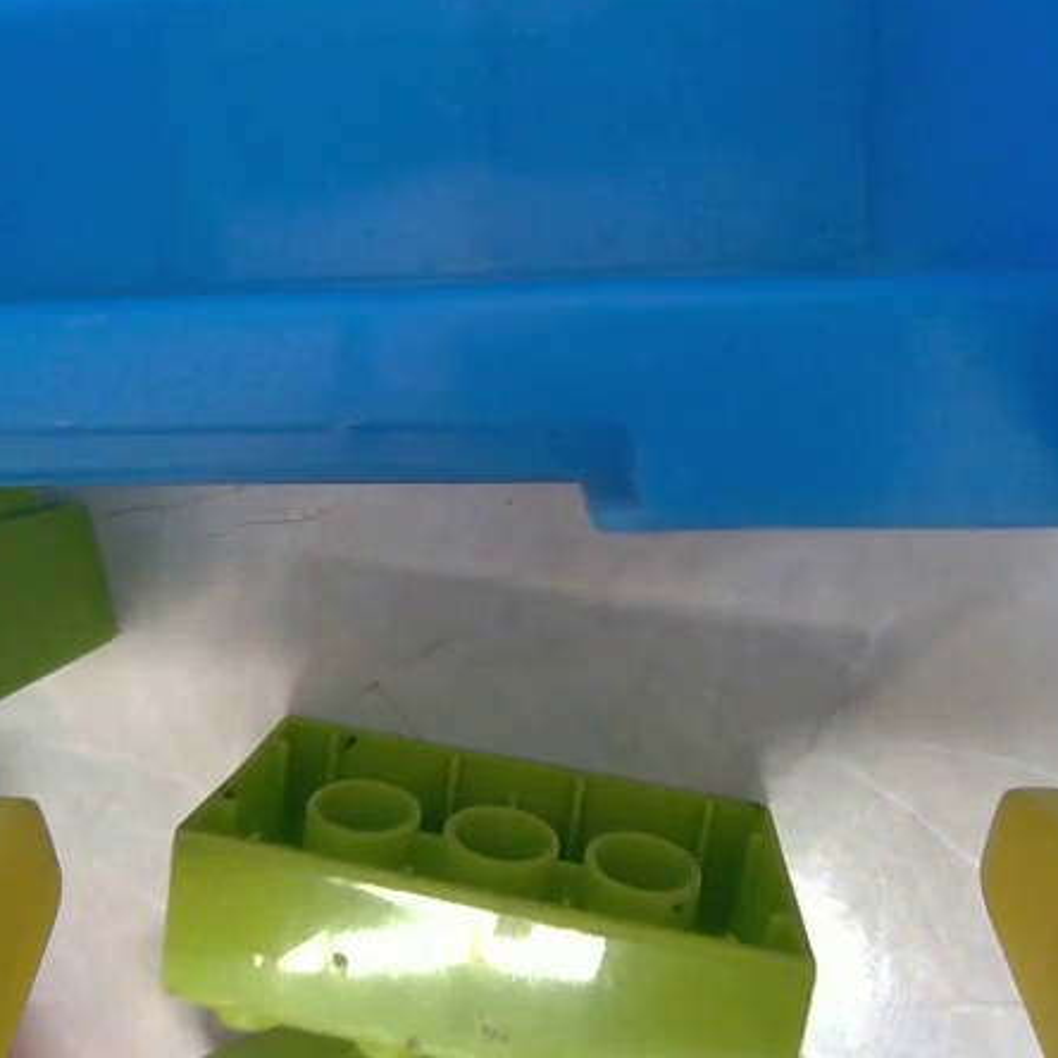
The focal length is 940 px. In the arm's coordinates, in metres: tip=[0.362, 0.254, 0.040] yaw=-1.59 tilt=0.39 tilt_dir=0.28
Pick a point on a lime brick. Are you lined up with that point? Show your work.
Lime brick: pixel (489, 904)
Spot straight below the gripper: (524, 811)
Gap right in the image: about -0.002 m
Gap up in the image: about -0.004 m
Image right, in the arm's axes = (cos(yaw), sin(yaw)) = (cos(-1.59), sin(-1.59)) = (-0.019, -1.000)
Image up, in the arm's axes = (-sin(yaw), cos(yaw)) = (1.000, -0.019)
Move = gap right * image right + gap up * image up = -0.002 * (-0.019, -1.000) + (-0.004) * (1.000, -0.019) = (-0.004, 0.002) m
Goal = tip + move = (0.362, 0.254) + (-0.004, 0.002) = (0.358, 0.256) m
Length of the move = sqrt((-0.004)^2 + 0.002^2) = 0.004 m
Lined up (within 0.02 m)? 0.004 < 0.02, so yes
